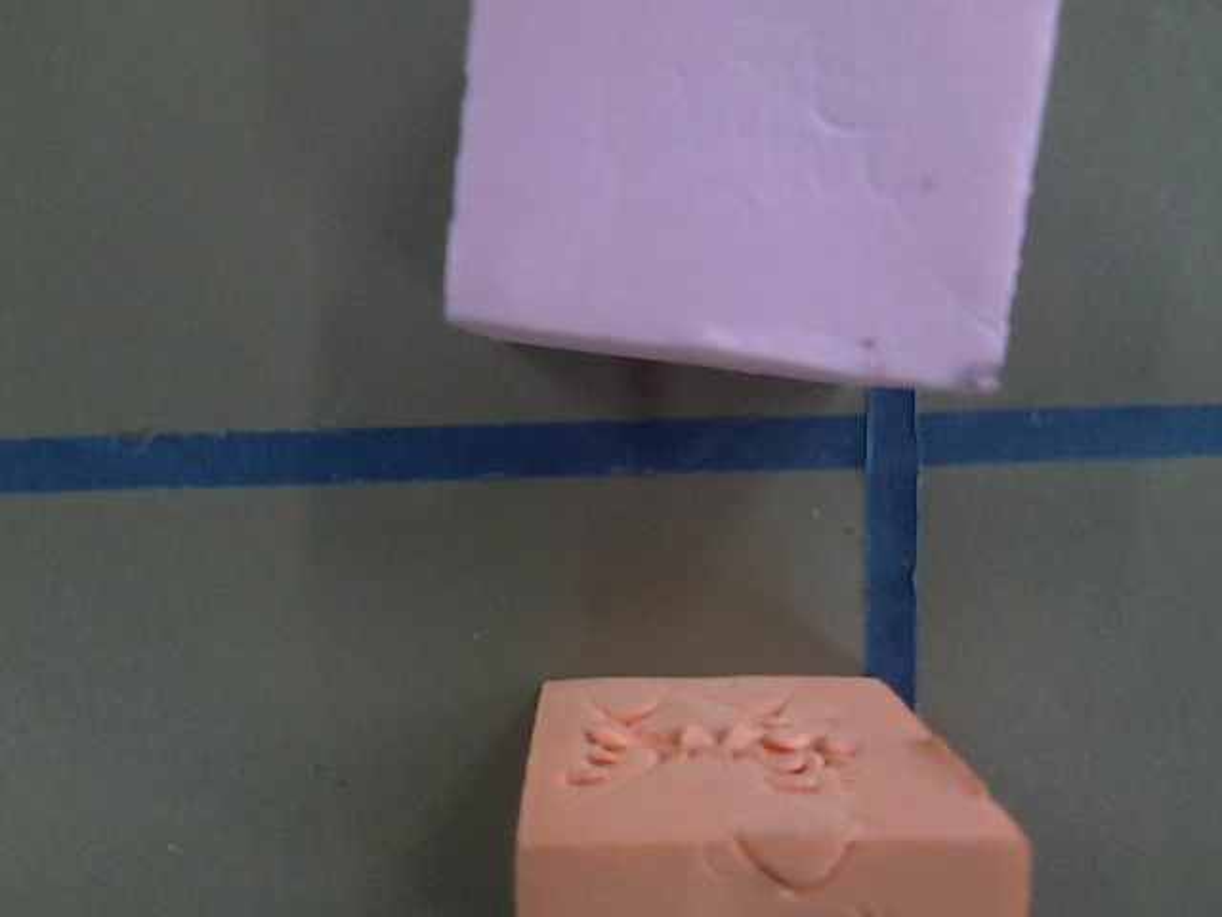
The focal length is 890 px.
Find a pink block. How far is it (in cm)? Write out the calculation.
Position in the image: (757, 186)
Endpoints: (462, 140), (1026, 199)
Size in pixels = sqrt((1026 - 462)^2 + (199 - 140)^2) = 567 px
Real size: about 6.1 cm
Distance = focal length * real size / size in pixels = 890 * 6.1 / 567 = 9.6 cm
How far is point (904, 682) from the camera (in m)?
0.163
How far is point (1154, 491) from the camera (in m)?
0.161
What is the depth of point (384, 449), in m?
0.156
